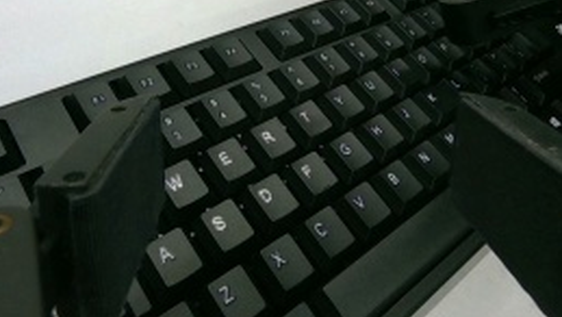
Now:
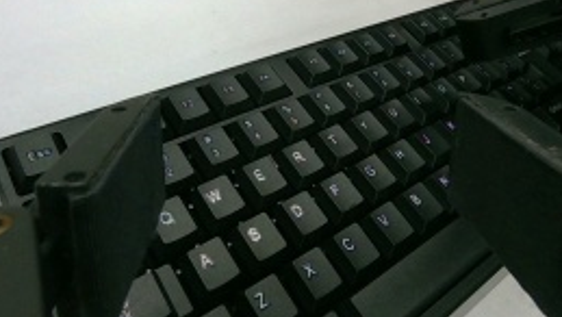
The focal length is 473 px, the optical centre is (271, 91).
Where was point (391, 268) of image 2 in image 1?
[367, 253]
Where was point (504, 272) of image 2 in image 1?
[486, 253]
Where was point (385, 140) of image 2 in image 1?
[361, 115]
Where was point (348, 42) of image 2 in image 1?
[322, 11]
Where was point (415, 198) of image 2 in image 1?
[393, 177]
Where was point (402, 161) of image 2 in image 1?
[379, 138]
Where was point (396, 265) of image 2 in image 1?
[371, 250]
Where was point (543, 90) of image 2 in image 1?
[528, 57]
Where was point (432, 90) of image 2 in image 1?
[412, 60]
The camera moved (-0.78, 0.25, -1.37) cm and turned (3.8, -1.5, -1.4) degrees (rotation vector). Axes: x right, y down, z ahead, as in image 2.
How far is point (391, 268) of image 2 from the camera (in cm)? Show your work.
In image 1: (367, 253)
Lens distortion: small
Without the rotation = (367, 253) rotated by (-3.8, 1.5, 1.4) degrees = (378, 293)
Shift in y = 293 - 268 = 25 px
Pixels from centre = 293 - 91 = 202 px
Depth = (focal length * move down - pixels from centre * move ahead) / shift = (473 * 0.25 - 202 * (-1.37)) / 25 = (118.25 - (-276.74)) / 25 = 394.99 / 25 = 15.8 cm
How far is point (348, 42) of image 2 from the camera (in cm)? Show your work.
In image 1: (322, 11)
Lens distortion: small
Without the rotation = (322, 11) rotated by (-3.8, 1.5, 1.4) degrees = (336, 44)
Shift in x = 336 - 348 = -12 px
Pixels from centre = 336 - 271 = 65 px
Depth = (focal length * move right - pixels from centre * move ahead) / shift = (473 * (-0.78) - 65 * (-1.37)) / (-12) = (-368.94 - (-89.05)) / (-12) = -279.89 / (-12) = 23.3 cm
